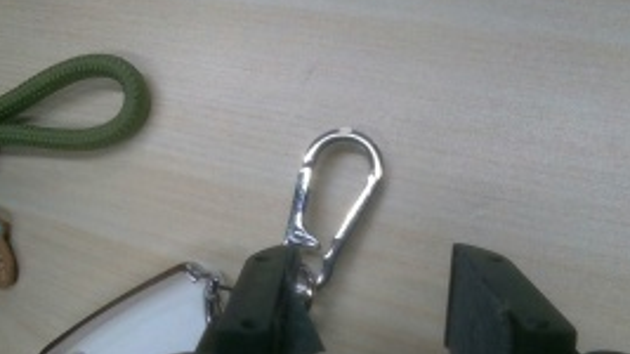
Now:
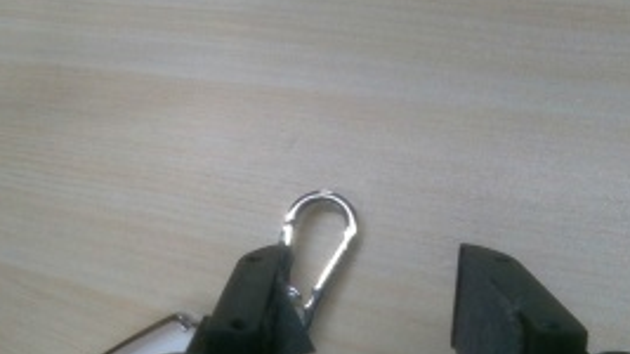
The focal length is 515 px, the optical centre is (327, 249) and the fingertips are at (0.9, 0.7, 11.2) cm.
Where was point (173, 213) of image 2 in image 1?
[178, 152]
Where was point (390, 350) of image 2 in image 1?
[415, 305]
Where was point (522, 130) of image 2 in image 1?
[573, 63]
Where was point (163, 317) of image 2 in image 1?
[171, 266]
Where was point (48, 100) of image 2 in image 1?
[32, 20]
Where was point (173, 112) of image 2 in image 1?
[174, 36]
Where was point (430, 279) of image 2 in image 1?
[461, 230]
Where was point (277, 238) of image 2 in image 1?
[294, 181]
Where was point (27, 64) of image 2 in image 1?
out of view
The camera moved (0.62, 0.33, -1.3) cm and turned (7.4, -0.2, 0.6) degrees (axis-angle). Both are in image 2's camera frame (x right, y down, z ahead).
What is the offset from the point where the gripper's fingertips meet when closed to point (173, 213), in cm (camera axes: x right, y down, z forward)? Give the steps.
Match in image 1: (178, 152)
Lens distortion: small
With the camera's turn undone = (178, 152) rotated by (-7.4, 0.2, -0.6) degrees = (182, 221)
Disparity in x = 182 - 173 = 9 px, too small to triangulate
Depth by eye ~ 17.6 cm
Right of the camera = (x - centre x) * depth / focal length = (173 - 327) * 17.6 / 515 = -5.3 cm
Down from the camera = (y - centre y) * depth / focal length = (213 - 249) * 17.6 / 515 = -1.2 cm
From the fingertips = (right, down, depth) - fingertips = (-5.3, -1.2, 17.6) - (0.9, 0.7, 11.2) = (-6.2, -1.9, 6.4) cm
Between the fingers? no
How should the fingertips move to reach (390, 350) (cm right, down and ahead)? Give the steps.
Match in image 1: (415, 305)
Lens distortion: small
With the camera's turn undone = (415, 305) rotated by (-7.4, 0.2, -0.6) degrees = (420, 373)
Disparity in x = 420 - 390 = 30 px
Pixels from centre = 420 - 327 = 93 px
Depth = (focal length * move right - pixels from centre * move ahead) / disparity = (515 * 0.62 - 93 * (-1.3)) / 30 = (319.3 - (-120.9)) / 30 = 440.2 / 30 = 14.7 cm
Right of the camera = (x - centre x) * depth / focal length = (390 - 327) * 14.7 / 515 = 1.8 cm
Down from the camera = (y - centre y) * depth / focal length = (350 - 249) * 14.7 / 515 = 2.9 cm
From the fingertips = (right, down, depth) - fingertips = (1.8, 2.9, 14.7) - (0.9, 0.7, 11.2) = (0.9, 2.2, 3.5) cm
Between the fingers? no
